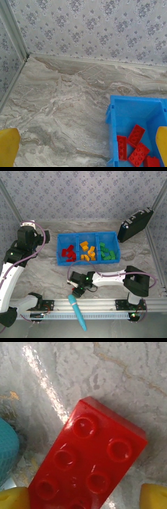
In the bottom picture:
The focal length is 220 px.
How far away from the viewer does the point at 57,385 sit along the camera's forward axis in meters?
0.106

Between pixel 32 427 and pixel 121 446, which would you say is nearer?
pixel 121 446

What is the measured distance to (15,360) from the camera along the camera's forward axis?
108 millimetres

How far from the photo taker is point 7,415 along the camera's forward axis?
0.380ft

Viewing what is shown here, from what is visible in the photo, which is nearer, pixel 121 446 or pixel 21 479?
pixel 121 446

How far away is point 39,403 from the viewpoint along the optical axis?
0.362ft

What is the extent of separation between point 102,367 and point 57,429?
0.038 meters

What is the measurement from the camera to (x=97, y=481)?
0.292 feet

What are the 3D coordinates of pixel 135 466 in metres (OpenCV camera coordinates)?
(0.025, 0.020, 0.106)

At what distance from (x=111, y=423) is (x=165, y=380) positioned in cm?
3.4

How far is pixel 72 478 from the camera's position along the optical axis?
0.299 ft

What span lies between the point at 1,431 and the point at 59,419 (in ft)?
0.091

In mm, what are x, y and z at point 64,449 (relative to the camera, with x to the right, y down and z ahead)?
(-8, 9, 86)

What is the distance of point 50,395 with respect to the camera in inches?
4.25

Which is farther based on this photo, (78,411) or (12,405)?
(12,405)

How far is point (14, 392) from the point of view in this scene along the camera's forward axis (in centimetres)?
11.2

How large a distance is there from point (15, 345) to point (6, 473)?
0.062m

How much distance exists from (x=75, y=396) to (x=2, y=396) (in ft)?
0.131

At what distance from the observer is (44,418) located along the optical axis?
111mm

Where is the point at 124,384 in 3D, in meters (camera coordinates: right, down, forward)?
(0.019, -0.019, 0.099)
